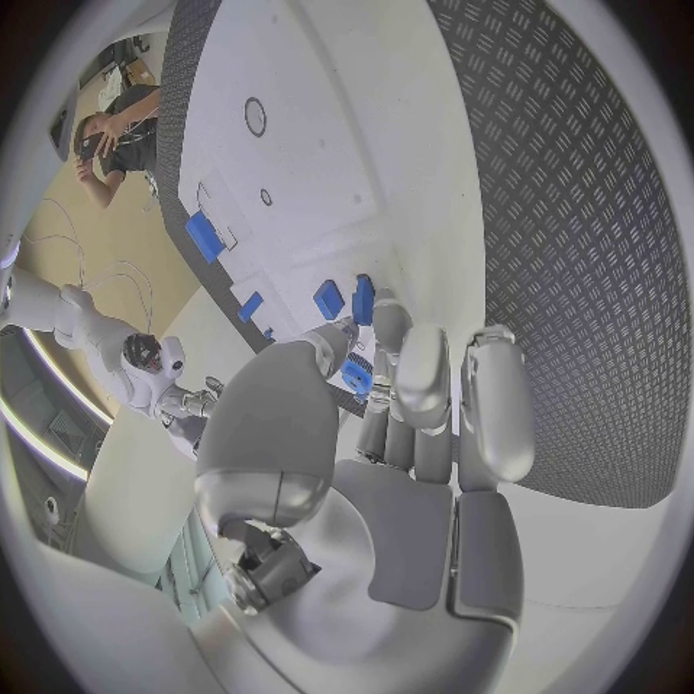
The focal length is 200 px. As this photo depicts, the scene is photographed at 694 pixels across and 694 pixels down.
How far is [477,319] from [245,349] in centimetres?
167.6

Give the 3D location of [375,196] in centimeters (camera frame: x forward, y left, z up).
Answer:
(9.0, -1.5, 6.2)

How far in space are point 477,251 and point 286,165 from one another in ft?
0.390

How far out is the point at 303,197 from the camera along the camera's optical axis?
0.113 m

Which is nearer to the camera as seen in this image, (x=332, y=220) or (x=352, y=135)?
(x=352, y=135)

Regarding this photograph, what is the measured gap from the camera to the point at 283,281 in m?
0.213

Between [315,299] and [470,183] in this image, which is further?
[315,299]

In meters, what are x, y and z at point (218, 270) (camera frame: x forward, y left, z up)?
(0.347, 0.267, 0.128)

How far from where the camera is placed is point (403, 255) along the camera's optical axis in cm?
11.0

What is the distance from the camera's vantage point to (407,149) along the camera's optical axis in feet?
0.231

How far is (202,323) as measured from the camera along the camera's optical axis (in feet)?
4.106

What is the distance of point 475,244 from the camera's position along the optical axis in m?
0.081

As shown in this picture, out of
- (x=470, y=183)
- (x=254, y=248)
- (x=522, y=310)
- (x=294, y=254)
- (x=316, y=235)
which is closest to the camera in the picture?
(x=470, y=183)

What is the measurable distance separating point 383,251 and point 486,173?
6.6cm

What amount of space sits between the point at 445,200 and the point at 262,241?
0.173m

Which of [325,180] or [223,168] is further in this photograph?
[223,168]

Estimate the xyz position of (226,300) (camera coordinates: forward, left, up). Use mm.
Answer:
(456, 315, 98)

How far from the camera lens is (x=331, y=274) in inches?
5.92

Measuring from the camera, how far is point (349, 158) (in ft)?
0.267

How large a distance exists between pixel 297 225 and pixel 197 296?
157.5cm

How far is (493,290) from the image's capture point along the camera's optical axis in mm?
94

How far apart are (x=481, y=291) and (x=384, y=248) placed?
6.0 centimetres

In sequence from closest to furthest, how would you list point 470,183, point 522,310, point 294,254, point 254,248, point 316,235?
point 470,183 < point 522,310 < point 316,235 < point 294,254 < point 254,248
